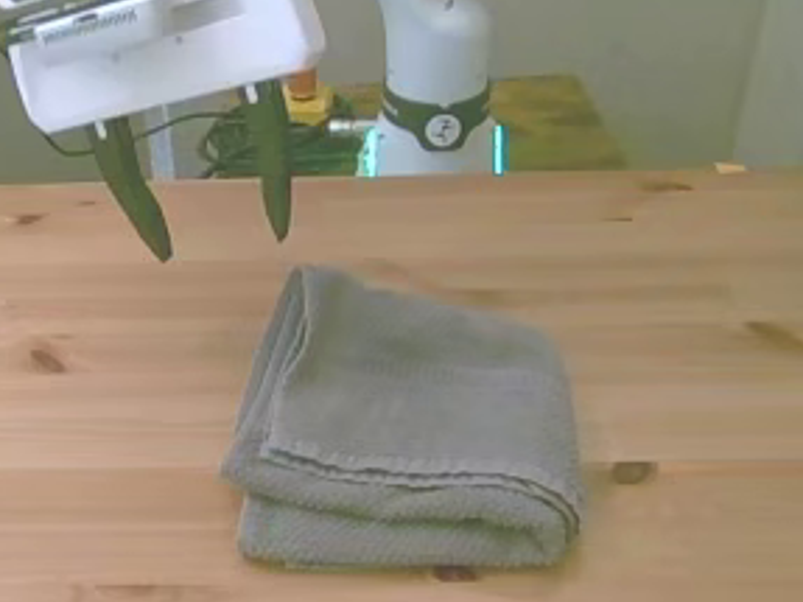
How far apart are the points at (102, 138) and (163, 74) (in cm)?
6.9
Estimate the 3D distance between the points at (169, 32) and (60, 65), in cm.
8.1
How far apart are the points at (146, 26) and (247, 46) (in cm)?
6.7
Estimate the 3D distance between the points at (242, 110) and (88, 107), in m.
0.102
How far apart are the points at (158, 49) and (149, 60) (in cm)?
0.9
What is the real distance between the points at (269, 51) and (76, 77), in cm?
13.2
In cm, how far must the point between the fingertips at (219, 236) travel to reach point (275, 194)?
5.5
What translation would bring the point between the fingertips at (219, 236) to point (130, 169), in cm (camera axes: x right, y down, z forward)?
-5.7, -4.3, -0.7
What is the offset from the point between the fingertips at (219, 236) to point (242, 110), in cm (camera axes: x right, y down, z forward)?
1.6, -7.4, -5.1
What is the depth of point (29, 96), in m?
0.707
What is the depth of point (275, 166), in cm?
68.1
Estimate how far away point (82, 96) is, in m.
0.695
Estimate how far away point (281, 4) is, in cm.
62.5
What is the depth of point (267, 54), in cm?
63.9
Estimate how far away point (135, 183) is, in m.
0.712
